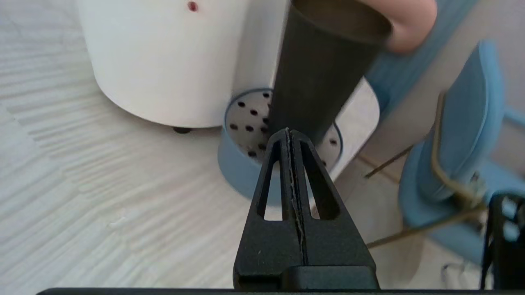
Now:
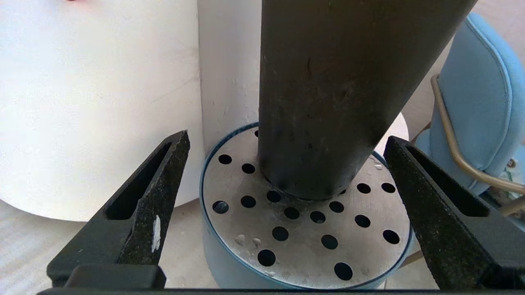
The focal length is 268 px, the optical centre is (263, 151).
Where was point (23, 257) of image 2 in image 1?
[118, 134]
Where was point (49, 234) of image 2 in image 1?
[131, 126]
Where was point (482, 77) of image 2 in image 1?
[472, 99]
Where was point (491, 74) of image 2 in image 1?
[478, 97]
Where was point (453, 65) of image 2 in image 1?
[458, 84]
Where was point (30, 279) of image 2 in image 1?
[122, 145]
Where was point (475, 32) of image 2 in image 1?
[480, 59]
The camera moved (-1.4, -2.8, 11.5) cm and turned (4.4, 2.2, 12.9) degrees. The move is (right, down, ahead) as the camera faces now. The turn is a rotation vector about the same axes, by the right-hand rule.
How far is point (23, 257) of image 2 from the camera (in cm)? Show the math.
Same point in image 1: (118, 134)
Lens distortion: small
Without the rotation = (118, 134) rotated by (-4.4, -2.2, -12.9) degrees = (106, 189)
Disparity in x = 106 - 23 = 83 px
Pixels from centre = 106 - 263 = -157 px
Depth = (focal length * move right - pixels from centre * move ahead) / disparity = (268 * (-1.4) - (-157) * 11.5) / 83 = (-375.2 - (-1805.5)) / 83 = 1430.3 / 83 = 17.2 cm
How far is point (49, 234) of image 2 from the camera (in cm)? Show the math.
Same point in image 1: (131, 126)
Lens distortion: small
Without the rotation = (131, 126) rotated by (-4.4, -2.2, -12.9) degrees = (118, 178)
Disparity in x = 118 - 49 = 69 px
Pixels from centre = 118 - 263 = -145 px
Depth = (focal length * move right - pixels from centre * move ahead) / disparity = (268 * (-1.4) - (-145) * 11.5) / 69 = (-375.2 - (-1667.5)) / 69 = 1292.3 / 69 = 18.7 cm
